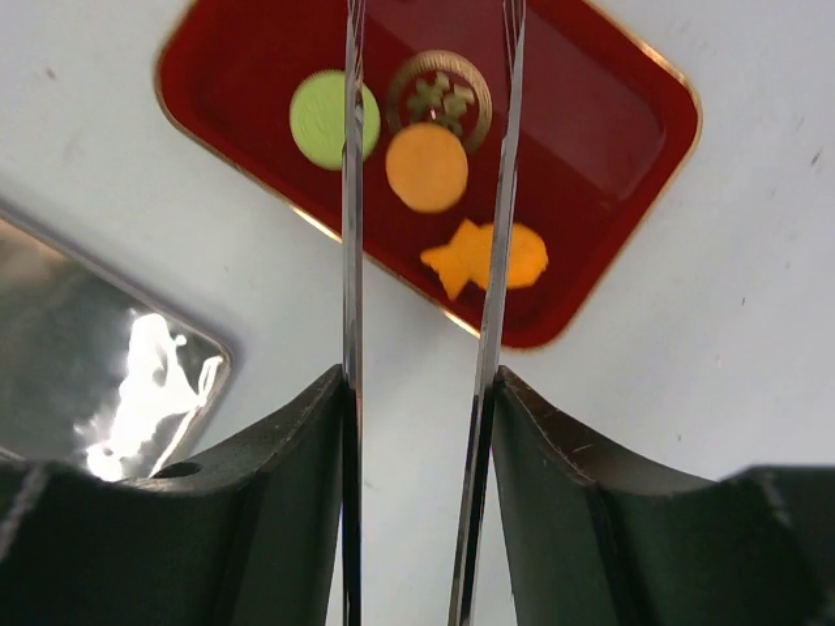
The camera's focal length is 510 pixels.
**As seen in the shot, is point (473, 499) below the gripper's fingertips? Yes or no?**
Yes.

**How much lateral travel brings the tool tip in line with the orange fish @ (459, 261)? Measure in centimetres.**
2.0 centimetres to the right.

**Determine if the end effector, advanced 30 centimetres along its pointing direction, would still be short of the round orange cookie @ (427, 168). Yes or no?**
No.

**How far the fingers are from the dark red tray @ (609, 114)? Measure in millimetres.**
~201 millimetres.

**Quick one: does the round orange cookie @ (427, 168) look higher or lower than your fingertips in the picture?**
Higher.

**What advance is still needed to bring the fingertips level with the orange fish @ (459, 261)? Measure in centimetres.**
~10.5 centimetres.

